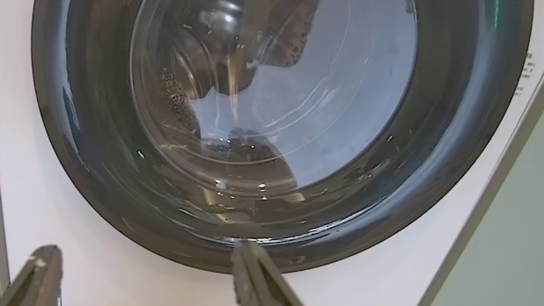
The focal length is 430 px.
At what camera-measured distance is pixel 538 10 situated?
1.752ft

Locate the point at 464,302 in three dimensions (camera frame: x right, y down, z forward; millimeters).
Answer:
(295, 235, 738)

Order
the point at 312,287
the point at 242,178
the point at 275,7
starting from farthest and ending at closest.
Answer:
the point at 312,287
the point at 242,178
the point at 275,7

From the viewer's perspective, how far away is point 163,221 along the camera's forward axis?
504 mm

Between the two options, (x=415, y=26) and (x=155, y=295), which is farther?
(x=155, y=295)

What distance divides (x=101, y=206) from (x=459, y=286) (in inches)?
21.79

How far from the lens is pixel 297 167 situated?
54.8 centimetres

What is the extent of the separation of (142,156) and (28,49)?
0.17 m

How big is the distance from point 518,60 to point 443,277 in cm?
34.2

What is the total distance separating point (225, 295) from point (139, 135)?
275mm

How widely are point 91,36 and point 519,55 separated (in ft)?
1.39

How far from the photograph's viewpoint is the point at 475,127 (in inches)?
20.83

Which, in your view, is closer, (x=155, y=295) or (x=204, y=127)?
(x=204, y=127)

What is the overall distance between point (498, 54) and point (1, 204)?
0.58 metres

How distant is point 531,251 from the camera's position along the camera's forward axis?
0.71 m

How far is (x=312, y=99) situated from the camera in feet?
1.74

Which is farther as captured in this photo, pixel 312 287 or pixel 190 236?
pixel 312 287

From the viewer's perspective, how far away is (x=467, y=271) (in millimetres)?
707

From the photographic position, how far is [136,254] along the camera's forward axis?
546 millimetres

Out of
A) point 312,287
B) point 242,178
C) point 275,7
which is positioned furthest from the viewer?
point 312,287

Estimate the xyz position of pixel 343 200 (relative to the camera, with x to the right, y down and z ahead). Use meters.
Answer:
(0.083, 0.057, 0.548)

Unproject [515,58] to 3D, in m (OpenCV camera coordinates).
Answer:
(0.235, -0.091, 0.504)

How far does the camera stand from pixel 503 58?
1.653 ft
